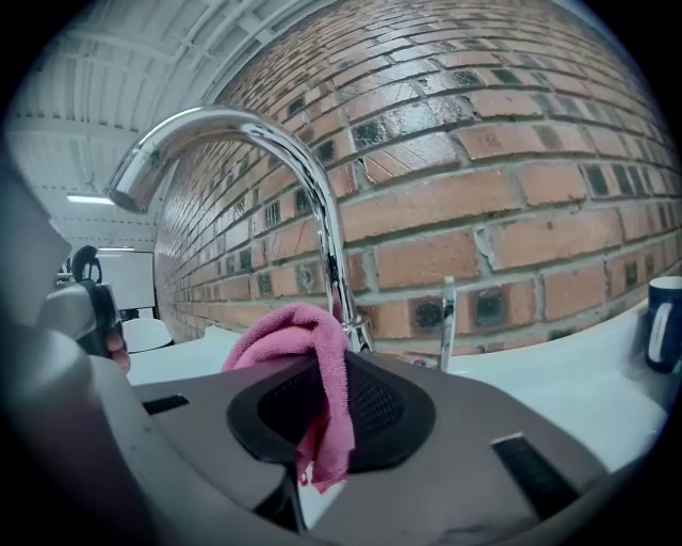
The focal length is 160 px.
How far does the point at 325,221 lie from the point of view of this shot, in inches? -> Depth: 4.9 inches.
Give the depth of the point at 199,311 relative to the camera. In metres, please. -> 0.504 metres.
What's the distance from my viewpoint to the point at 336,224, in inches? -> Maybe 5.0 inches.
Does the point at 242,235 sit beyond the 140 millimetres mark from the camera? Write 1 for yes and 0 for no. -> 1
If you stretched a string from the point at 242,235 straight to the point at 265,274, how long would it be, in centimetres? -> It comes to 12.3 centimetres.
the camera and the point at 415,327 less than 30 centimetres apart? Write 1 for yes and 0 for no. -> 1
